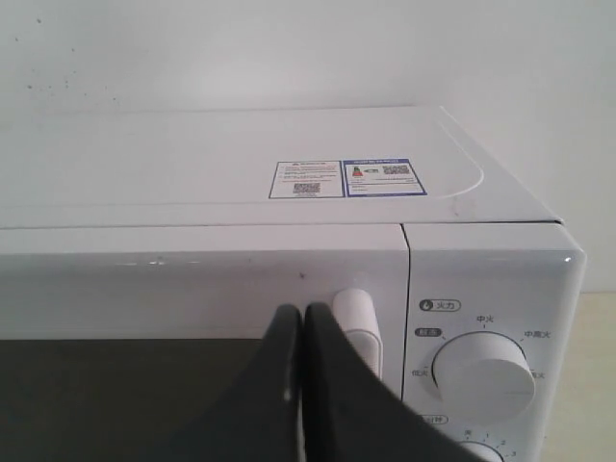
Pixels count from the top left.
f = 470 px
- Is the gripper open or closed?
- The gripper looks closed, with its dark fingers together.
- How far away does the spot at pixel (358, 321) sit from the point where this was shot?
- about 20.8 centimetres
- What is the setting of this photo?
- It shows the front of a white appliance standing against a pale wall.
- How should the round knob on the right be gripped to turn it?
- By its sides, then twist gently
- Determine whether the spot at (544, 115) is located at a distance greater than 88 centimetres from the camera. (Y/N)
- N
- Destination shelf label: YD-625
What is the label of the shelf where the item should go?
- The item should go to the shelf labelled YD-625.
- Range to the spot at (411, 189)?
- about 28.9 centimetres
